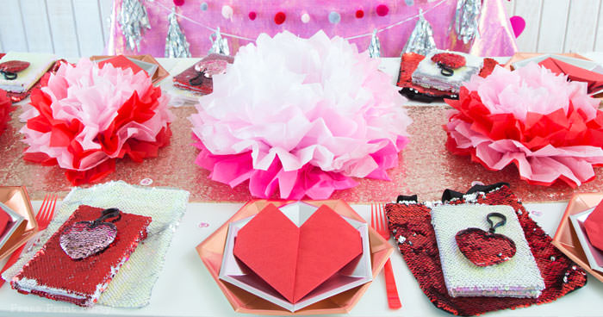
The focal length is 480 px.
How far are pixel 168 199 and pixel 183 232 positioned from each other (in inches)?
2.6

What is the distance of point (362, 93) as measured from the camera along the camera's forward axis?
2.35 ft

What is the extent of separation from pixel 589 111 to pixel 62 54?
8.09ft

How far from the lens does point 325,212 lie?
62 cm

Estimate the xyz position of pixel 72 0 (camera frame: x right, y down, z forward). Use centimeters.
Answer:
(-110, -76, 232)

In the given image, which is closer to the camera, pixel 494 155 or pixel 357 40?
pixel 494 155

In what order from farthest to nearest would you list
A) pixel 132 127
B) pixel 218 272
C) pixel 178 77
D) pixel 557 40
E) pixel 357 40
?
pixel 557 40 > pixel 357 40 > pixel 178 77 > pixel 132 127 > pixel 218 272

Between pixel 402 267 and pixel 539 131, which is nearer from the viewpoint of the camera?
pixel 402 267

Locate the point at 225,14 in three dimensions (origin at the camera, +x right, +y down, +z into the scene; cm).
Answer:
(-27, -51, 169)

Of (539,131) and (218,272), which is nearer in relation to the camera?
(218,272)

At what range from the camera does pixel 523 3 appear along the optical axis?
87.0 inches

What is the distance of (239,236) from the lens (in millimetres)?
594

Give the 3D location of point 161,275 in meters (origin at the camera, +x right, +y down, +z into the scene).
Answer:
(-0.17, 0.14, 0.59)

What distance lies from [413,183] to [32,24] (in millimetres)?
2341

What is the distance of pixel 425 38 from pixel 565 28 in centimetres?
105

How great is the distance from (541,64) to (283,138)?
2.15 feet

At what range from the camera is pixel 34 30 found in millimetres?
2412

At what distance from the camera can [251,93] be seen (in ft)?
2.31

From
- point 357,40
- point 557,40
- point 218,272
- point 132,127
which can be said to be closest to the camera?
point 218,272

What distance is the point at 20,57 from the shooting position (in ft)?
3.73

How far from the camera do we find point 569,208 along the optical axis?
64 centimetres

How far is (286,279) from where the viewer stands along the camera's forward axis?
1.73 ft

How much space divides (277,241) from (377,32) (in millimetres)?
1302
